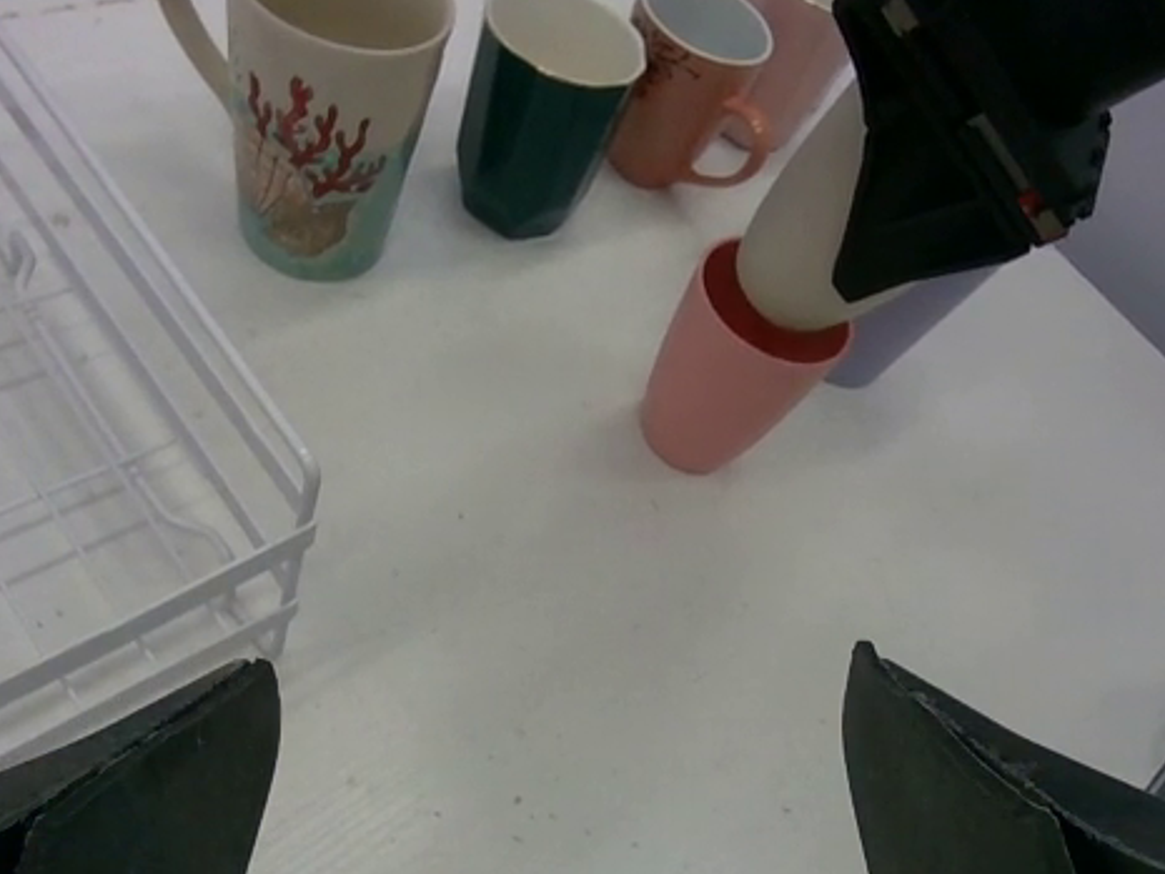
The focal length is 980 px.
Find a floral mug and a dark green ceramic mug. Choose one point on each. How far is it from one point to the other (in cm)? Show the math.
Floral mug: pixel (324, 81), depth: about 39.1 cm
Dark green ceramic mug: pixel (557, 68), depth: about 48.8 cm
Difference across the image: about 10.4 cm
Depth difference = 48.8 - 39.1 = 9.7 cm
Total distance = sqrt(difference across the image^2 + depth difference^2) = sqrt(10.4^2 + 9.7^2) = 14.2 cm
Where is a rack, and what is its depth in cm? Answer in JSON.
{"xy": [51, 494], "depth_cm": 39.4}
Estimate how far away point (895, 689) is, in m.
0.122
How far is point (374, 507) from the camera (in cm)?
44.0
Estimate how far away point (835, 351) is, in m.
0.432
